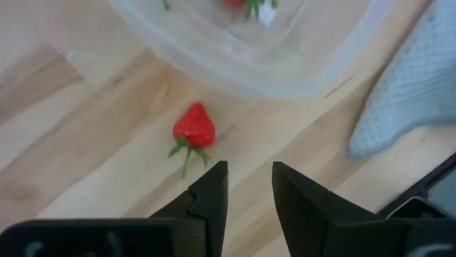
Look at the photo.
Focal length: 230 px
The horizontal offset in the image from the tool tip to the loose strawberry at column 194, row 128 is 0.041 m left.
Aligning the TCP with the tupperware at column 271, row 64 requires a shift to the right.
In the gripper's forward direction, the gap from the tips to the tupperware at column 271, row 64 measures 0.126 m.
Looking through the camera, the loose strawberry at column 194, row 128 is about 0.195 m away.
The gripper, to aim squarely at the tupperware at column 271, row 64, must move in the image up.
